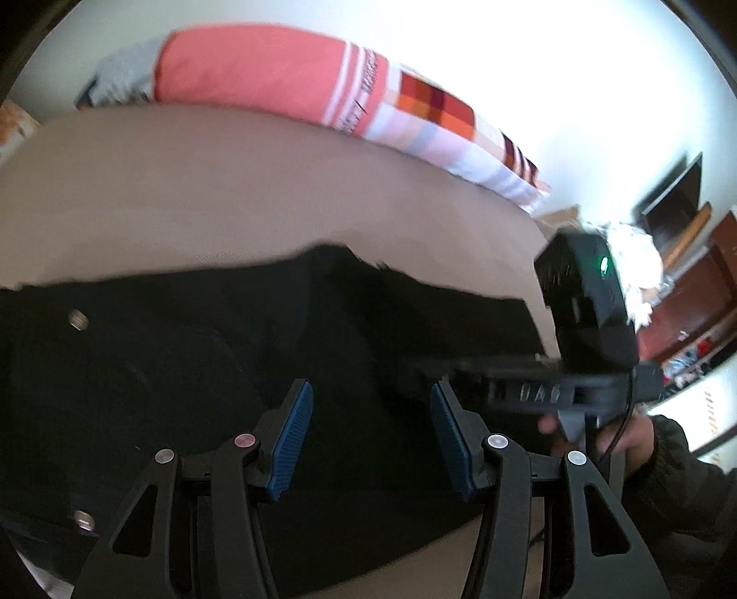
(1) Depth to the spot at pixel (173, 263), please. In cm, please. Answer in JSON.
Solution: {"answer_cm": 18.0}
(2) Could you estimate how far the spot at pixel (400, 359) is from the camera (cm)? Answer in JSON.
Solution: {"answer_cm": 22.8}
(3) Of the spot at pixel (447, 404) and the spot at pixel (476, 137), which is a longer way from the camera? Answer in JSON.
Solution: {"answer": "spot at pixel (476, 137)"}
(4) What depth would a depth sensor at the camera report for the spot at pixel (453, 408) (cm)? Answer in JSON.
Solution: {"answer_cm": 9.4}
(5) hey which is further back, the spot at pixel (339, 249) or the spot at pixel (210, 437)
Answer in JSON.
Solution: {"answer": "spot at pixel (339, 249)"}
